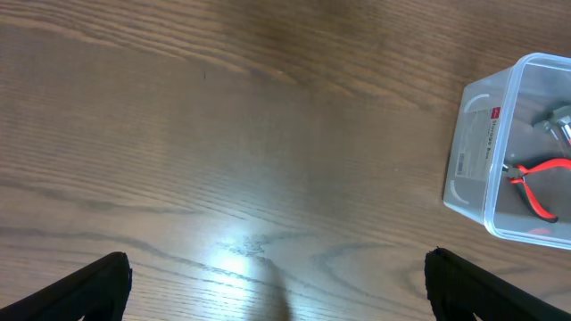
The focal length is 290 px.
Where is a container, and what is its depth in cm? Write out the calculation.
Pixel: (510, 101)
Edges: (507, 69), (507, 238)
Span in pixels = 238 − 69 = 169 px
Real span ≈ 17.2 cm
Distance = focal length × real span ÷ span in pixels = 290 × 17.2 ÷ 169 = 29.5 cm
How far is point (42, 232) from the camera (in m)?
0.36
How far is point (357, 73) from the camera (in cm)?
37.2
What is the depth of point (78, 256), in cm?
36.3
